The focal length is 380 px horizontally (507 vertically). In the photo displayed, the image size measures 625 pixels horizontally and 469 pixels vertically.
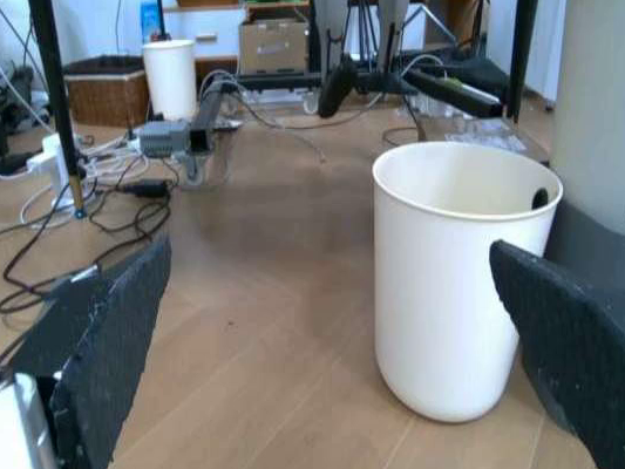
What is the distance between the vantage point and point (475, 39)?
234.4 centimetres

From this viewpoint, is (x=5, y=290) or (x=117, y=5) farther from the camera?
(x=117, y=5)

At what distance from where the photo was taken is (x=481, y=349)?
18.78 inches

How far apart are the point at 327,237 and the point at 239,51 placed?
4.470 feet

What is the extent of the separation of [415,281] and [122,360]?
42.3cm

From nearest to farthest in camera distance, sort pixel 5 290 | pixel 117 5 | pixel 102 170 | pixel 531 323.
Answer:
pixel 531 323
pixel 5 290
pixel 102 170
pixel 117 5

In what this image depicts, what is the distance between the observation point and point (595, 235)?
0.443m

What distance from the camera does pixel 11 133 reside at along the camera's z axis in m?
1.809

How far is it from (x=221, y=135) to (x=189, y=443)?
130.8cm

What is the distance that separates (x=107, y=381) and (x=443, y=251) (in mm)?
408

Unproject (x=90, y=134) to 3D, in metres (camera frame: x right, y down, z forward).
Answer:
(-1.059, -0.359, 1.757)

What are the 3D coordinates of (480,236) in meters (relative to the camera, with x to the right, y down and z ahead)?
(0.180, 0.002, 0.420)

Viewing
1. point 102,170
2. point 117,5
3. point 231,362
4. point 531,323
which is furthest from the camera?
point 117,5

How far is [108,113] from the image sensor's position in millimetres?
1826

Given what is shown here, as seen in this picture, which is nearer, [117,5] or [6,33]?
[6,33]

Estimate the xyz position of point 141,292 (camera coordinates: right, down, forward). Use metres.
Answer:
(-0.045, 0.011, 0.096)

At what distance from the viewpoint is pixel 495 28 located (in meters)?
2.181

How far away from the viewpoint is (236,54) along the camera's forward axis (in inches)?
87.43

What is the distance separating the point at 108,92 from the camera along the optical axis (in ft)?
5.855

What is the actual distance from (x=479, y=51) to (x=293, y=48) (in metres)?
1.175

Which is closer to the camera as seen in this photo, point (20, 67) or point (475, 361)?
point (475, 361)

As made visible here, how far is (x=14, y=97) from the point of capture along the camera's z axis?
178.4 centimetres

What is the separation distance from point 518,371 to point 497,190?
22.3cm
